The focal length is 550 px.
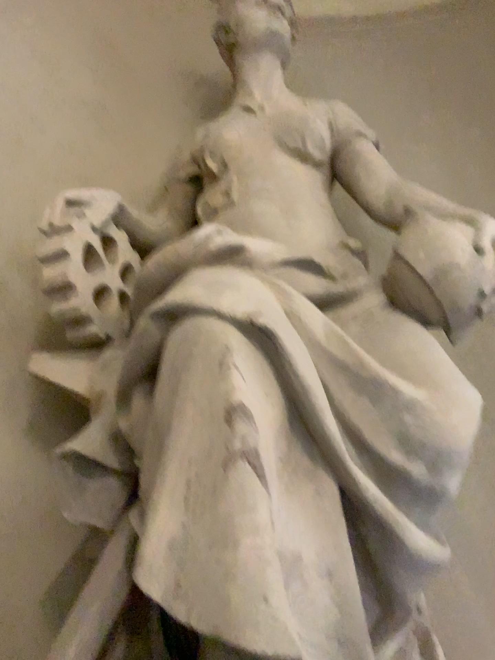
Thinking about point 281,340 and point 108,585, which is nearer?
point 281,340

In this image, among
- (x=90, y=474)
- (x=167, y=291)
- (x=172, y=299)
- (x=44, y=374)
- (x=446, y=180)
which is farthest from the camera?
(x=446, y=180)

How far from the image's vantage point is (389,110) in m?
3.12

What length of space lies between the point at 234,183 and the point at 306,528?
1.40m

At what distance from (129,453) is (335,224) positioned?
3.83 feet

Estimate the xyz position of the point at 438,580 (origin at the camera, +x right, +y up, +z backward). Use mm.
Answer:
(762, -1012, -2219)

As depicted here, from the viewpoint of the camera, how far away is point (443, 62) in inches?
124

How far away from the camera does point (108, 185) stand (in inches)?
104

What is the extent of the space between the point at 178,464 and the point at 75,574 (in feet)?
4.44

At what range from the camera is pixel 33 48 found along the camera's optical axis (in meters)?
2.62

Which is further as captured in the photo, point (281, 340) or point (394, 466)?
point (394, 466)

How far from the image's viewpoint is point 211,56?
3211 mm

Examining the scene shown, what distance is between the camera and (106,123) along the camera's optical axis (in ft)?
9.04

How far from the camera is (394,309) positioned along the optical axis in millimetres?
1651

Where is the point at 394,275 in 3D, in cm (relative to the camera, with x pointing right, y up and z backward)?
(43, 15, -162)

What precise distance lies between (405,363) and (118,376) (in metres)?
0.72

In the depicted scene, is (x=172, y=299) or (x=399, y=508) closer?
(x=172, y=299)

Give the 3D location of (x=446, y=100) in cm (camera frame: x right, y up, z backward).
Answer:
(109, 126, -305)

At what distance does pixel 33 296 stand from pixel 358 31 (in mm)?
2547

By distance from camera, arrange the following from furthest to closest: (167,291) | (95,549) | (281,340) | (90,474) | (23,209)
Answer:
1. (23,209)
2. (95,549)
3. (90,474)
4. (167,291)
5. (281,340)

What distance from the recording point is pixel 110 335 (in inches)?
73.5

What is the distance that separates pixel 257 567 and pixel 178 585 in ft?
0.49

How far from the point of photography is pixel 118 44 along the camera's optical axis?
2.95 m
